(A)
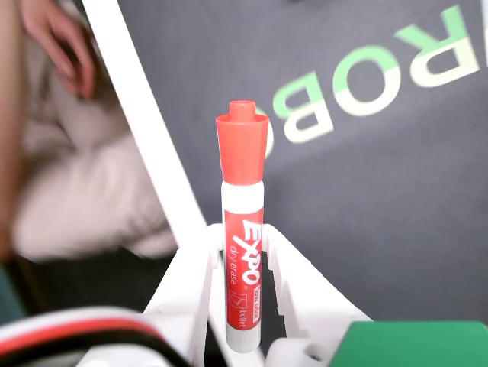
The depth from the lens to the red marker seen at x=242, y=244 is 10.5cm.
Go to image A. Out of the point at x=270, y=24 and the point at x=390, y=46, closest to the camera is the point at x=390, y=46.
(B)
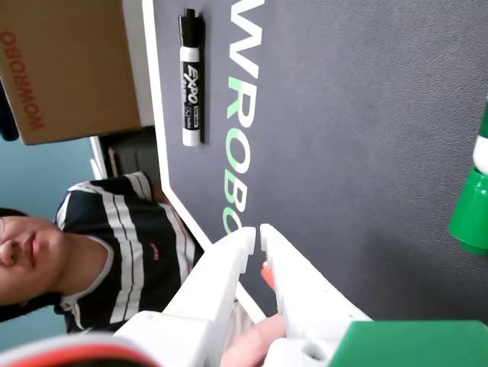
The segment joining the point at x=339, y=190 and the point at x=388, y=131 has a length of 4.0cm.
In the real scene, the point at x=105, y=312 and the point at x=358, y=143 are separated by 52.8cm, point to point.
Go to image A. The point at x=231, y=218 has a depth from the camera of 10.1cm.
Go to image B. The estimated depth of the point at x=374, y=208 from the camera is 10.4cm.
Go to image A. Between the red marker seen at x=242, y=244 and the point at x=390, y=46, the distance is 17.6cm.
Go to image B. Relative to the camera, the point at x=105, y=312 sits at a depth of 38.4cm.
